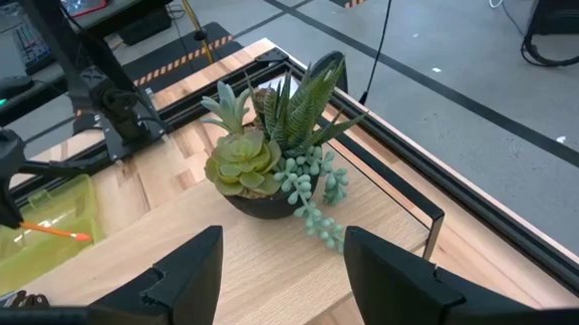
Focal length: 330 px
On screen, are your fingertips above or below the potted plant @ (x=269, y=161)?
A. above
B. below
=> B.
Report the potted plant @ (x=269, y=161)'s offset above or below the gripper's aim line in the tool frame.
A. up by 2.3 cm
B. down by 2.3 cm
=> B.
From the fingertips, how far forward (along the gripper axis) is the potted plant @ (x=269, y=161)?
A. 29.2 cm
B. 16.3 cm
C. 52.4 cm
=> B.
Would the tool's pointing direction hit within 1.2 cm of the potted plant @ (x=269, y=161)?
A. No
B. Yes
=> A.
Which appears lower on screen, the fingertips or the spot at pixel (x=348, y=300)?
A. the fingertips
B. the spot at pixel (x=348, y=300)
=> B.
